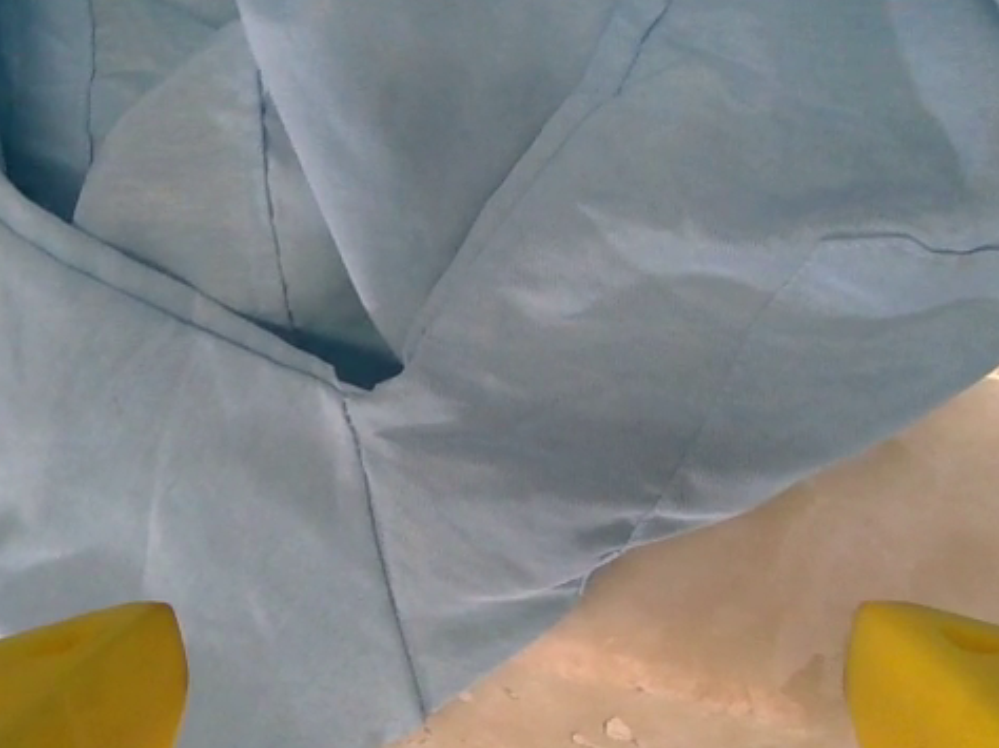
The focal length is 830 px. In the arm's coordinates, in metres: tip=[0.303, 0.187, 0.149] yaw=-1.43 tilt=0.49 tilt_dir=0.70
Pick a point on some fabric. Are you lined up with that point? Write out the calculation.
Fabric: pixel (409, 215)
Going straight down, the gripper lands at: (632, 463)
Gap right in the image ≈ -0.053 m
Gap up in the image ≈ 0.059 m
Image right, in the arm's axes = (cos(yaw), sin(yaw)) = (cos(-1.43), sin(-1.43)) = (0.140, -0.990)
Image up, in the arm's axes = (-sin(yaw), cos(yaw)) = (0.990, 0.140)
Move = gap right * image right + gap up * image up = -0.053 * (0.140, -0.990) + 0.059 * (0.990, 0.140) = (0.051, 0.061) m
New position = tip + move = (0.303, 0.187) + (0.051, 0.061) = (0.354, 0.248) m
Length of the move = sqrt(0.051^2 + 0.061^2) = 0.080 m
Lined up (within 0.02 m)? 0.080 >= 0.02, so no
